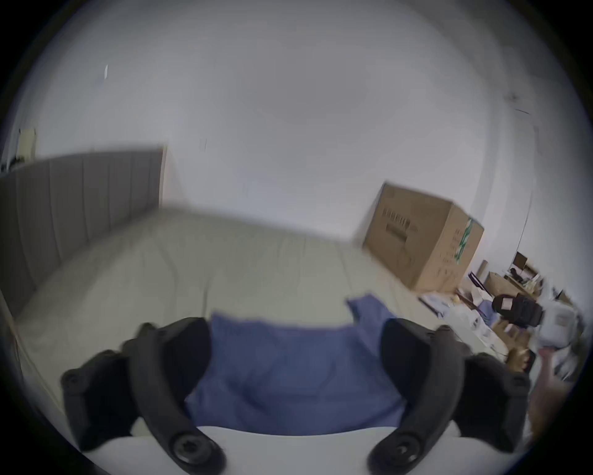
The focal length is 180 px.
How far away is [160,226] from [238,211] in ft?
1.78

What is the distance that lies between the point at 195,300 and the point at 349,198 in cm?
109.4

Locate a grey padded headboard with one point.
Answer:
(73, 209)

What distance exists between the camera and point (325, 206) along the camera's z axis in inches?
46.00

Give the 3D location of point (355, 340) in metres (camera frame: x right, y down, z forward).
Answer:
(0.143, 0.250, 0.370)

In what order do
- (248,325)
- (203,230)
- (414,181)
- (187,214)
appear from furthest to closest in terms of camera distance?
(414,181)
(187,214)
(203,230)
(248,325)

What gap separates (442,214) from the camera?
64.1 centimetres

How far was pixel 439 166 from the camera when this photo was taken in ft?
3.68

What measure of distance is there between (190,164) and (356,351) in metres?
1.23

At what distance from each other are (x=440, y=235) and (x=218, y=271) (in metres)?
0.95

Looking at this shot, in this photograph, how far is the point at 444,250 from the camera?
695 millimetres

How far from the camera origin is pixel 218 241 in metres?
0.68

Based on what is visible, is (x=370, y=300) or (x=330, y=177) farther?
(x=330, y=177)

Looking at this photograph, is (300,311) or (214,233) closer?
(300,311)

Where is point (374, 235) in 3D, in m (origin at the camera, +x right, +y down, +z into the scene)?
(0.544, -0.017, 1.159)

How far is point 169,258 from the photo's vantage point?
47.4 cm

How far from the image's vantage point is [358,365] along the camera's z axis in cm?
29.0

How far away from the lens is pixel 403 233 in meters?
0.89

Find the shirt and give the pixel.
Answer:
(288, 369)
